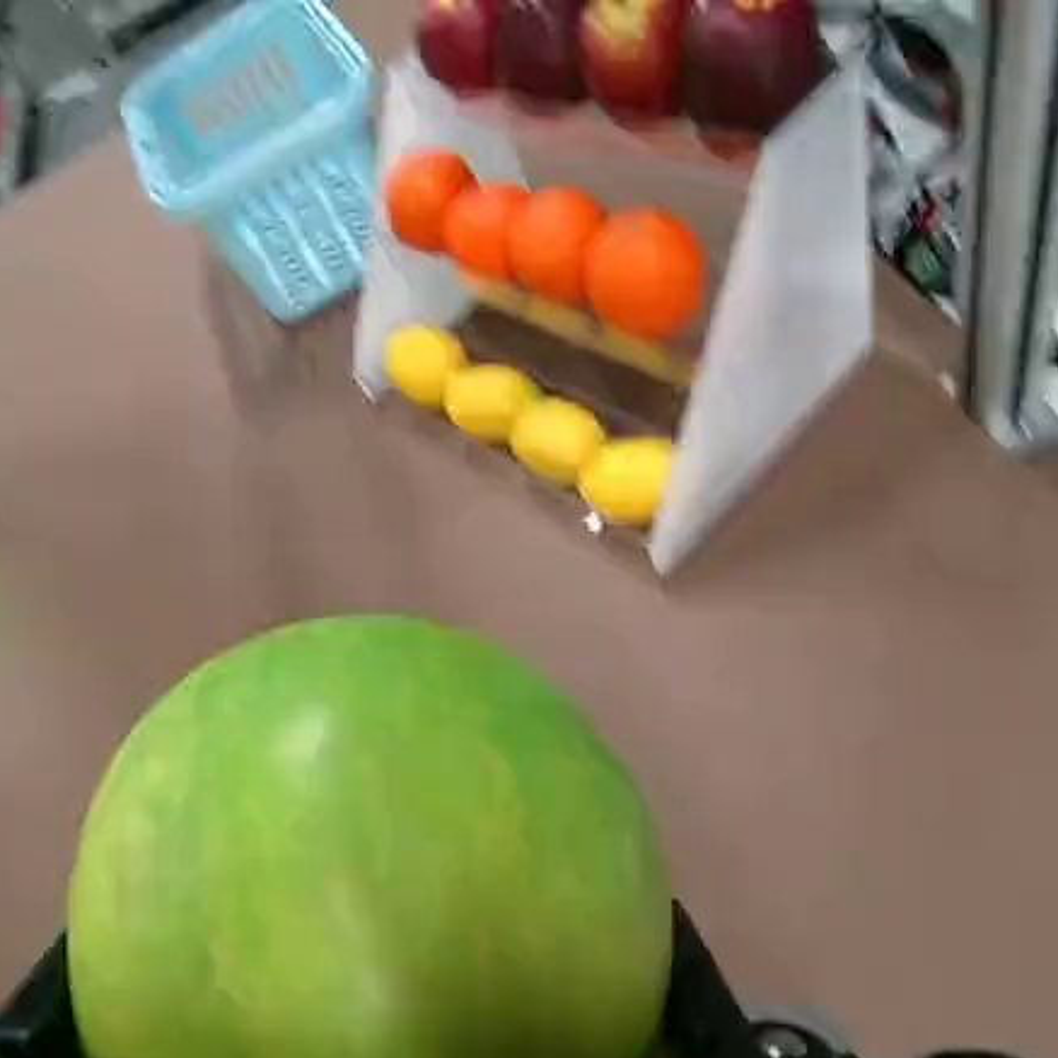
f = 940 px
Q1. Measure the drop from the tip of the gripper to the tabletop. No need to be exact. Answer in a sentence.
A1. I'd estimate 385 mm.

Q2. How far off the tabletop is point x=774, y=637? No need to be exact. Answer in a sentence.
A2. It's 0 mm up.

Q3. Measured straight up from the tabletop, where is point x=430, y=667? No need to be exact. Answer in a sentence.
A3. Its height is 435 mm.

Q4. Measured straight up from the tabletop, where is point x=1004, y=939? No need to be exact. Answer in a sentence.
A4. Its height is 0 mm.

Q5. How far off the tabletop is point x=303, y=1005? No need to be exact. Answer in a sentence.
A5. It's 439 mm up.

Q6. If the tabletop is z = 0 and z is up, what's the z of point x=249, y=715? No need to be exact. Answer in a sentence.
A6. Its height is 445 mm.

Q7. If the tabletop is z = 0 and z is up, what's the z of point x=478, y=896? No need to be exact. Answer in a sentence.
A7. Its height is 433 mm.

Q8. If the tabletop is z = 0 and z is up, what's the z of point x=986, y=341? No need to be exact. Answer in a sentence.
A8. It's 68 mm up.

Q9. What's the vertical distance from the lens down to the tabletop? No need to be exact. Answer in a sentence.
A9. It's 529 mm up.

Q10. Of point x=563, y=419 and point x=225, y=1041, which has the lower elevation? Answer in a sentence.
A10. It's point x=563, y=419.

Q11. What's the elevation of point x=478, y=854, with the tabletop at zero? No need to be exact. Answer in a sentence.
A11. It's 434 mm up.

